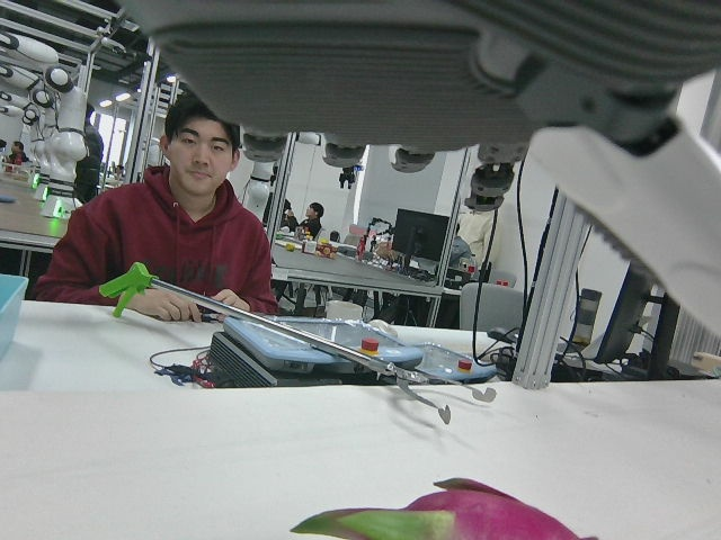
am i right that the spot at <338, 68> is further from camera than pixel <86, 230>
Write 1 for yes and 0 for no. 0
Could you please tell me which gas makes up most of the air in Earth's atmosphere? Nitrogen makes up most of the air in Earth's atmosphere.
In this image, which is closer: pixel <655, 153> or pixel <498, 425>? Pixel <655, 153>.
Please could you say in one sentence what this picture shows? The picture shows a seated person at a white table in a robotics lab, with a grabber tool and a pink fruit in front of them.
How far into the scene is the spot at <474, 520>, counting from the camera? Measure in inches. 9.2 inches.
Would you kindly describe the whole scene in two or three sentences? A person in a dark red hoodie sits at a white table in a busy robotics workspace, with a long grabber tool held out over the table. A pink fruit with green tips lies in the foreground, and blue-edged devices with red buttons rest on the table. White robot arms, metal frames, monitors and other people can be seen in the background.
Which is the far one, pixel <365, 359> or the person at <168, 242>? The person at <168, 242>.
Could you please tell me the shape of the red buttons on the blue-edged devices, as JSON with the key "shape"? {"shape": "cylindrical"}
